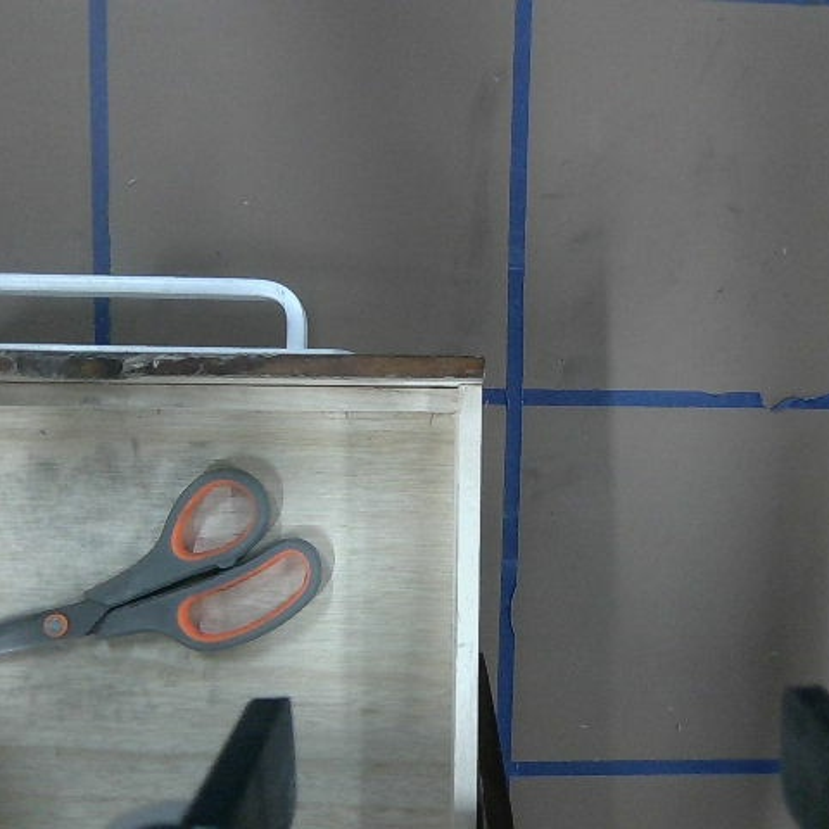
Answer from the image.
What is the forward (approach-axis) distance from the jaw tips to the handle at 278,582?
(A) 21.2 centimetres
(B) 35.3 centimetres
A
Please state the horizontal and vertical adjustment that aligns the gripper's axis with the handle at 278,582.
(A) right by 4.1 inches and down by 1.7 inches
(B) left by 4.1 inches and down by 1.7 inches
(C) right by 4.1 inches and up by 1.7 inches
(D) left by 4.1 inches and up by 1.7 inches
B
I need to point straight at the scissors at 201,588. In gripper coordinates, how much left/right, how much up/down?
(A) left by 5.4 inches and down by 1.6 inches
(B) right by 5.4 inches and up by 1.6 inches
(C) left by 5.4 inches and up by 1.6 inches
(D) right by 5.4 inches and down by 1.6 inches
A
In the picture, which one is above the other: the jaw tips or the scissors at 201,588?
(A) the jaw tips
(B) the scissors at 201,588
B
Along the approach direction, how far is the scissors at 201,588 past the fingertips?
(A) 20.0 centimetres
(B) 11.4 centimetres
A
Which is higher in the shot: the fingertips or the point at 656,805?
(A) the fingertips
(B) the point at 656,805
A
